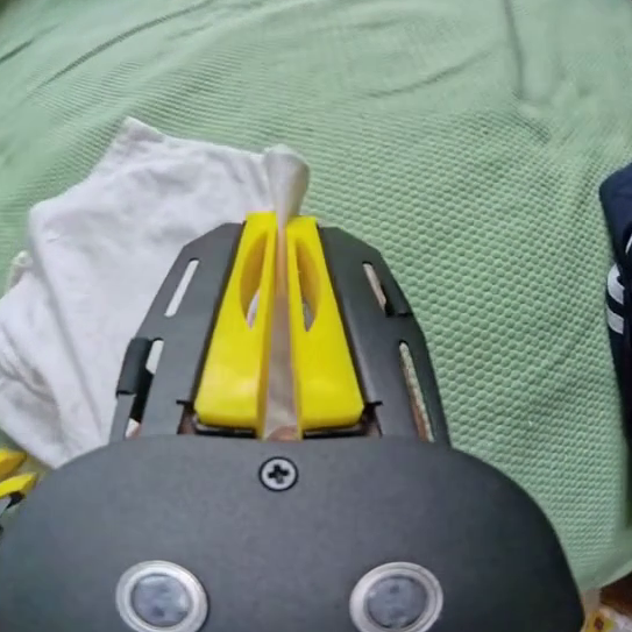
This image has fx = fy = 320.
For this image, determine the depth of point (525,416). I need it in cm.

Approximately 20.9 cm.

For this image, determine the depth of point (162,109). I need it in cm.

Approximately 27.9 cm.

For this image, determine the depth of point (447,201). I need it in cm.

Approximately 22.9 cm.

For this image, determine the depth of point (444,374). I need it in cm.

Approximately 21.7 cm.

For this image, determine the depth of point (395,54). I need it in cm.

Approximately 25.7 cm.

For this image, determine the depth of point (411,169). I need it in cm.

Approximately 23.5 cm.

